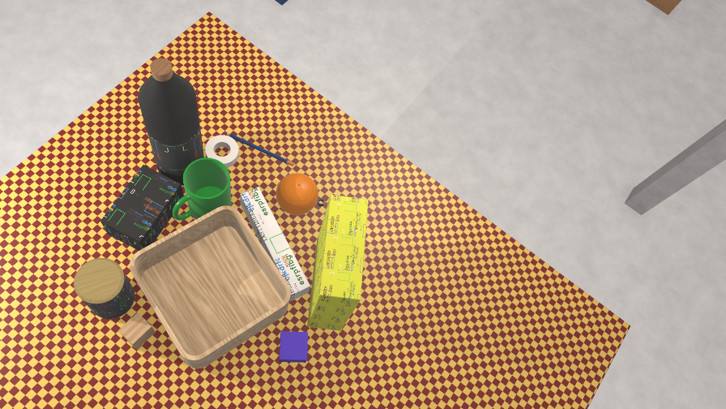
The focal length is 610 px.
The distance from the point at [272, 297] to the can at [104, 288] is 28 cm.
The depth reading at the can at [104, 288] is 95 cm.
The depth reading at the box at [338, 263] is 92 cm.
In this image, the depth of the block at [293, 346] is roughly 105 cm.
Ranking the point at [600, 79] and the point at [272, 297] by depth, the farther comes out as the point at [600, 79].
